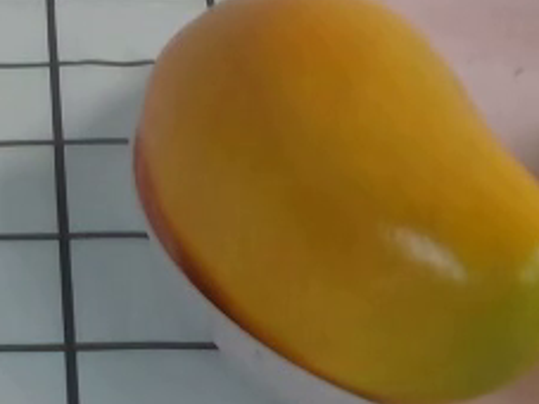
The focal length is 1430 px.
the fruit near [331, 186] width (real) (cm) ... 6.2
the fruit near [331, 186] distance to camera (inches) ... 10.5
